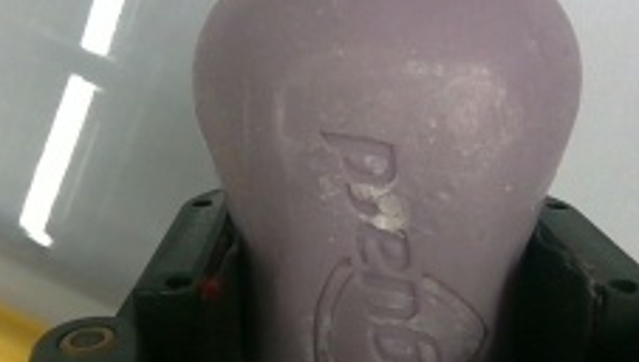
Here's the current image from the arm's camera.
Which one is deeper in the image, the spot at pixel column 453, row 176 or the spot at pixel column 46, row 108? The spot at pixel column 46, row 108
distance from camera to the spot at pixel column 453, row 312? 0.074 m
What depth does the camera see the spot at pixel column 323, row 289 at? 0.074 m
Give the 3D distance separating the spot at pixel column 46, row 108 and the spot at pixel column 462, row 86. 0.123 m
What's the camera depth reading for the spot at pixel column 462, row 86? 0.071 m
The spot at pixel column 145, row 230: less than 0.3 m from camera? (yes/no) Yes
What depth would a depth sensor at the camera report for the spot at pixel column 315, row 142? 0.072 m
